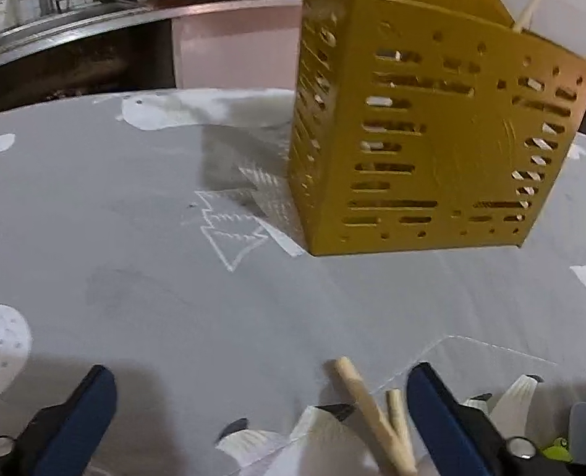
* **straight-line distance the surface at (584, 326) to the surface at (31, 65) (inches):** 40.7
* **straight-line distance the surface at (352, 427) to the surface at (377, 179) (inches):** 4.3
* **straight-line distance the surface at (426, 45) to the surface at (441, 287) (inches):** 4.8
